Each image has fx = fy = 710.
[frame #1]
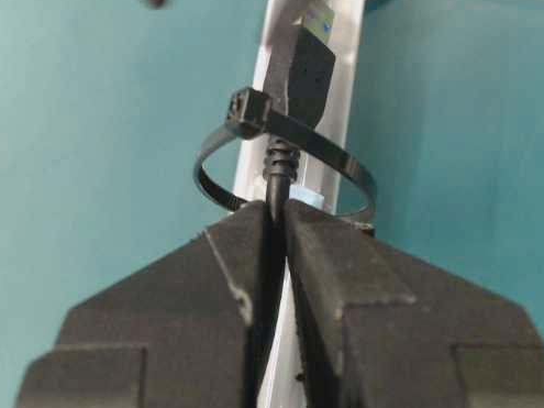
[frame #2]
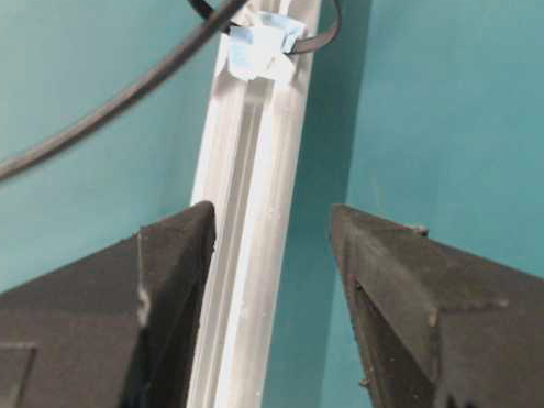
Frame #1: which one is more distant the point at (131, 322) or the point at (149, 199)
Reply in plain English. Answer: Looking at the point at (131, 322) and the point at (149, 199), the one further back is the point at (149, 199).
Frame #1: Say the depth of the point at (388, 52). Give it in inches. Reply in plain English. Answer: The point at (388, 52) sits 9.8 in from the camera.
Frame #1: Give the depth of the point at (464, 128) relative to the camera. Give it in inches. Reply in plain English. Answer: The point at (464, 128) has a depth from the camera of 9.6 in.
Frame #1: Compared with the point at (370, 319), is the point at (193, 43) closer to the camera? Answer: No
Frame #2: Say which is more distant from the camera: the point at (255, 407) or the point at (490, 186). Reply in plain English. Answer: Seen from the camera, of the point at (255, 407) and the point at (490, 186) the further one is the point at (490, 186).
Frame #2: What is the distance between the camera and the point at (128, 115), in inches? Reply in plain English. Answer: The estimated depth of the point at (128, 115) from the camera is 9.5 in.
